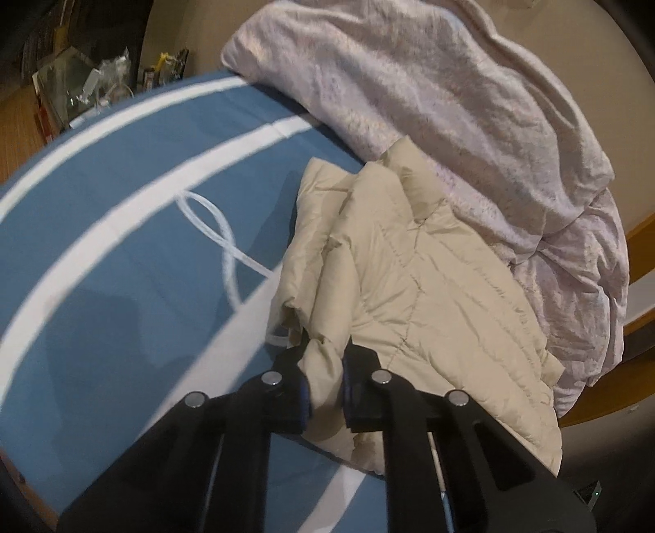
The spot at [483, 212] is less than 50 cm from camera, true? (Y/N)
Y.
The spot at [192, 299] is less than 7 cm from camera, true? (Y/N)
N.
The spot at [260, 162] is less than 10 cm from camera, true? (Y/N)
N.
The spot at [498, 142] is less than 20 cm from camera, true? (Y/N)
N.
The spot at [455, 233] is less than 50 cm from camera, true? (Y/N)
Y.
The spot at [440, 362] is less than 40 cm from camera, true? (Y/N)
Y.
